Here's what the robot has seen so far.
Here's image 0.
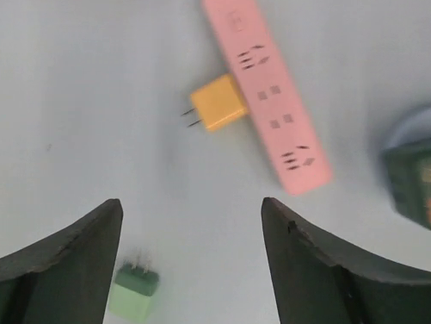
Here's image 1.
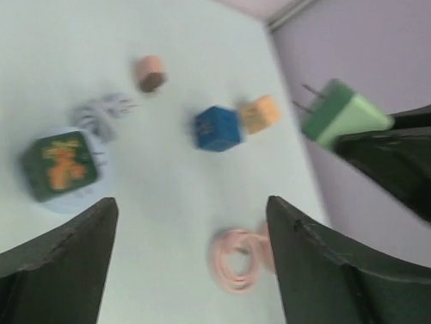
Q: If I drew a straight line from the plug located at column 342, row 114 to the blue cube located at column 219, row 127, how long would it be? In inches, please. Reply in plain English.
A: That's roughly 13.5 in.
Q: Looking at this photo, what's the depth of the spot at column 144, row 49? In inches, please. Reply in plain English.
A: Approximately 22.4 in.
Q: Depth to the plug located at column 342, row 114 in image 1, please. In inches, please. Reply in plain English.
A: Depth: 8.7 in.
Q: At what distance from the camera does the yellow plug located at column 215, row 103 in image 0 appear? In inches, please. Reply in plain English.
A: Looks like 12.2 in.
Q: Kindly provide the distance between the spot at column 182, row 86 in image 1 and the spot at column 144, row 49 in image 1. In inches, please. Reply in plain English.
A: About 3.5 in, straight-line.
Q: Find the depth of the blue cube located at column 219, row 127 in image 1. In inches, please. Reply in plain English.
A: Its depth is about 21.8 in.
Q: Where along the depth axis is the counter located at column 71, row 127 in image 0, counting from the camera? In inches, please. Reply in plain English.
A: About 14.1 in from the camera.
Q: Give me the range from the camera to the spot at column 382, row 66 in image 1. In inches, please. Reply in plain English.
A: Around 30.1 in.
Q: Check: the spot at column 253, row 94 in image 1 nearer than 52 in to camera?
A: Yes
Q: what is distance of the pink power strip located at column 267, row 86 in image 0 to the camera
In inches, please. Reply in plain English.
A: About 11.9 in.
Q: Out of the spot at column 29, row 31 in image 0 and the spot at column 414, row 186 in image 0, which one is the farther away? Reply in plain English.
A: The spot at column 29, row 31 in image 0, I'd say.
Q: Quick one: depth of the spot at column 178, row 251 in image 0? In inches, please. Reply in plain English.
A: Depth: 13.5 in.
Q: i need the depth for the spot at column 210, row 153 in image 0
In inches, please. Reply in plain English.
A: It's 13.3 in away.
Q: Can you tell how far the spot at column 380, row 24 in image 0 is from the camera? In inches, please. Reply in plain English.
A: 12.4 in, roughly.
